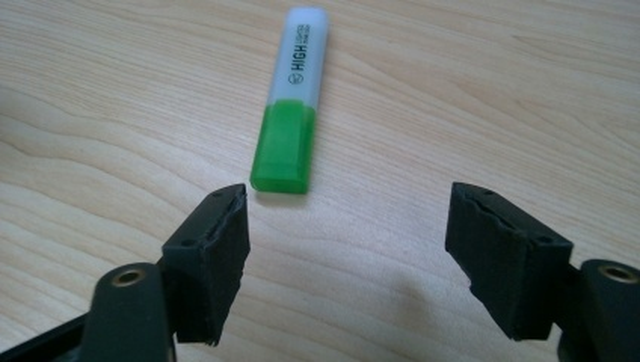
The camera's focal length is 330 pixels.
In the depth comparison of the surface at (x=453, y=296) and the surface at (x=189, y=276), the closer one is the surface at (x=189, y=276).
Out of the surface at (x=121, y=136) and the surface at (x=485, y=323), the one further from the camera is the surface at (x=121, y=136).
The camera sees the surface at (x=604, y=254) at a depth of thirteen centimetres.
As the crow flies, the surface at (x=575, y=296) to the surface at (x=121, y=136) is eighteen centimetres.
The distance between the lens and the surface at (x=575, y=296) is six centimetres.
